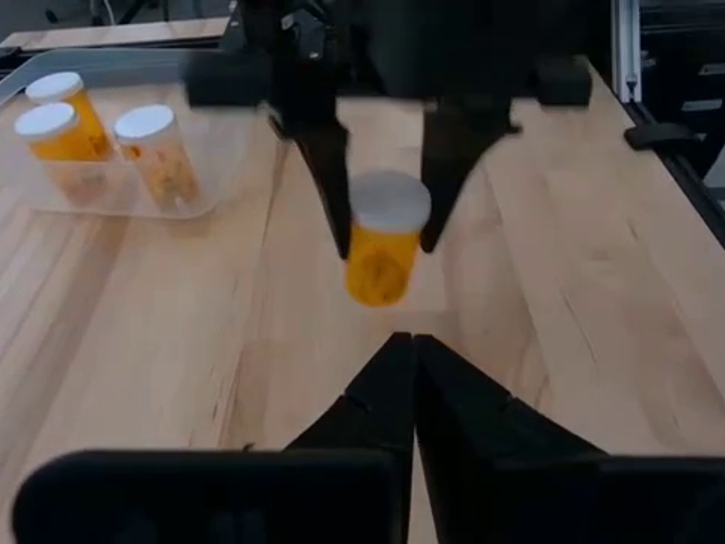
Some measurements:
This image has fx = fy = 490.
Prompt: Say the depth of point column 653, row 215. (Unit: m)
Response: 0.378

Prompt: depth of point column 65, row 46 relative to point column 0, row 253, how much more
(Unit: m)
Response: 0.256

Prompt: In this photo, does point column 653, row 319 lie less than 0.5 m from the point the shot was taken from?
Response: yes

Prompt: camera to point column 132, row 387 distance pls
(Unit: m)
Response: 0.306

Prompt: Who is nearer to the camera, point column 722, row 395 or point column 5, row 207?
Response: point column 722, row 395

